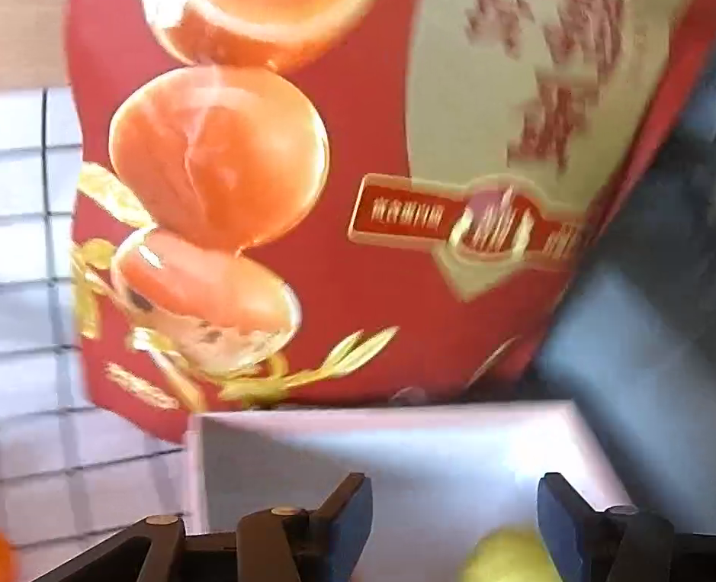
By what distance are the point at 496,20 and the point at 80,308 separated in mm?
220

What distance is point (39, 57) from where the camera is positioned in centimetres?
22.1

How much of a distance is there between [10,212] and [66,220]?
0.033 meters

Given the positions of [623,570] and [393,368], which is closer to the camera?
[623,570]

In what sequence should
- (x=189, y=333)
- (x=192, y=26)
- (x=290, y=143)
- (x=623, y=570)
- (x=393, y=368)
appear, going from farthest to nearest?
(x=393, y=368) > (x=189, y=333) > (x=290, y=143) > (x=192, y=26) > (x=623, y=570)

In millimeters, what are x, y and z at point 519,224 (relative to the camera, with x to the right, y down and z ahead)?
(66, -28, 231)

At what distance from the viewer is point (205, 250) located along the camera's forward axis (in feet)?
0.712

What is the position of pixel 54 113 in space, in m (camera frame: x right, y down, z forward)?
(-0.148, -0.087, 0.239)

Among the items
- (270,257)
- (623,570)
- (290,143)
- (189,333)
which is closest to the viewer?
(623,570)

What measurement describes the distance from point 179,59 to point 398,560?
0.243m

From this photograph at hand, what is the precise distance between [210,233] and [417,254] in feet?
0.269

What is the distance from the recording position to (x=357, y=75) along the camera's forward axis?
0.184 meters

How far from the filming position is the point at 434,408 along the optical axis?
0.869 ft

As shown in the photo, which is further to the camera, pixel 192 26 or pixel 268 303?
pixel 268 303

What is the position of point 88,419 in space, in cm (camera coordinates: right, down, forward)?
(-15.2, 6.6, 28.7)

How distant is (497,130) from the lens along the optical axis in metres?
0.203

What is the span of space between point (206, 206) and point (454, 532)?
8.13 inches

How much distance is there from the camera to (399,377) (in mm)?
266

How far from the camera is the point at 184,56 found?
0.176m

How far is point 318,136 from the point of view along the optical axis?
19.4cm

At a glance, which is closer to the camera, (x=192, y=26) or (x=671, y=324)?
(x=192, y=26)

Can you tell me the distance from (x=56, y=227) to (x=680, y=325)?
34.2 cm

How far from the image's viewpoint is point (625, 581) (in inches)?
2.62
